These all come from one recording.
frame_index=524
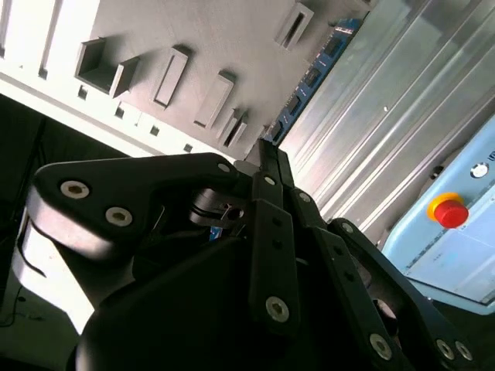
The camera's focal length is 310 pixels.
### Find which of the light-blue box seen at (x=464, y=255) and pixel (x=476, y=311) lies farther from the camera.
pixel (x=476, y=311)

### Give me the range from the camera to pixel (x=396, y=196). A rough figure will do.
14 inches

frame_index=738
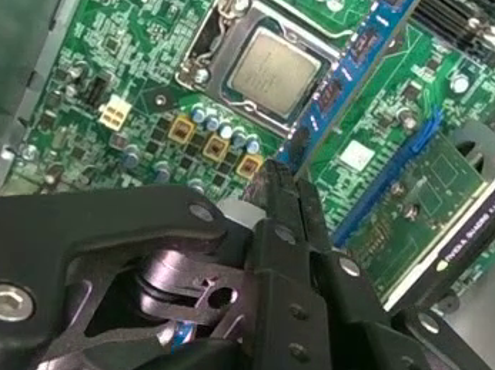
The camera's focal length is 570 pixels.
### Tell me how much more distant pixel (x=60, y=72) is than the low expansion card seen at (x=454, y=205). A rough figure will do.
2 inches

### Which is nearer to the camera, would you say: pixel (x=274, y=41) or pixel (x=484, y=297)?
pixel (x=274, y=41)

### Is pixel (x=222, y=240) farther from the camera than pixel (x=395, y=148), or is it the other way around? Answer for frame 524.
pixel (x=395, y=148)

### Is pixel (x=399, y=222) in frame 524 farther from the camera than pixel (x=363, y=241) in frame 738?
yes

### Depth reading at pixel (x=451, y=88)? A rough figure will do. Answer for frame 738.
10 inches

